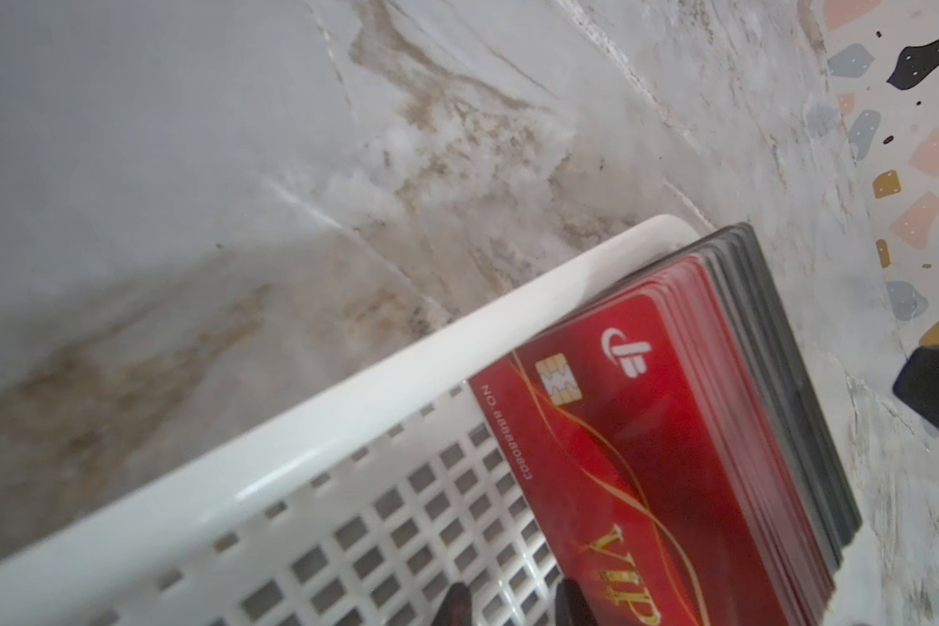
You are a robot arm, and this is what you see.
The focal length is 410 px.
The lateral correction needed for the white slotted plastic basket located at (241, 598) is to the left.
